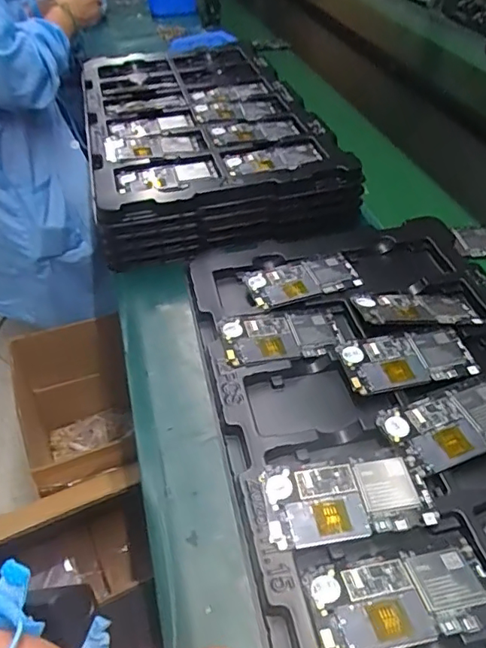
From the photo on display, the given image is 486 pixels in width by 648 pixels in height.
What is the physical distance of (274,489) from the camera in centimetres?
40.1

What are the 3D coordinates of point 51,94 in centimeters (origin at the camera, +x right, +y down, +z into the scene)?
(-38.7, -46.4, 105.1)

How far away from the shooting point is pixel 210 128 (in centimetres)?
76.6

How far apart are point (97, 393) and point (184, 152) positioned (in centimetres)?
71.4

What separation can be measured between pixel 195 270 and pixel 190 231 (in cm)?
5.0

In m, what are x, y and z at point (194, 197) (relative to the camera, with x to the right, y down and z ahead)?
(-0.057, -0.150, 0.613)

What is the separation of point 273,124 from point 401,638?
0.668 meters

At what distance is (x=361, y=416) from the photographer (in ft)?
1.505

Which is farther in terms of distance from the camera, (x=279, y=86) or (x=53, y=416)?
(x=53, y=416)

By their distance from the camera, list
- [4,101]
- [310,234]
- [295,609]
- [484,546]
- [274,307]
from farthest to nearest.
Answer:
[4,101]
[310,234]
[274,307]
[484,546]
[295,609]

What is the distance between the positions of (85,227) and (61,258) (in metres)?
0.094

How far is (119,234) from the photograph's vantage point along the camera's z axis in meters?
0.617

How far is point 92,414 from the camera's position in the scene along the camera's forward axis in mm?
1261

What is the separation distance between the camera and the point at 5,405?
137.1 cm

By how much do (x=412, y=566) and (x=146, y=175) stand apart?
21.33 inches

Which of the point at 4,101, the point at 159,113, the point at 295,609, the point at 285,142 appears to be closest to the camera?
the point at 295,609

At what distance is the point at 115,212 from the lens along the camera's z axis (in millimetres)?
604

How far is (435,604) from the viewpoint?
1.131 ft

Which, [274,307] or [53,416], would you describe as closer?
[274,307]

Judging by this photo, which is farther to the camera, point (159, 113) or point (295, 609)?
point (159, 113)

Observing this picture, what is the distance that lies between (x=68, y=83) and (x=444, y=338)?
1646mm

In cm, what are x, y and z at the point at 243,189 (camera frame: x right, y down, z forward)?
(0.0, -16.4, 63.6)

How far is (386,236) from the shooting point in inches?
25.81
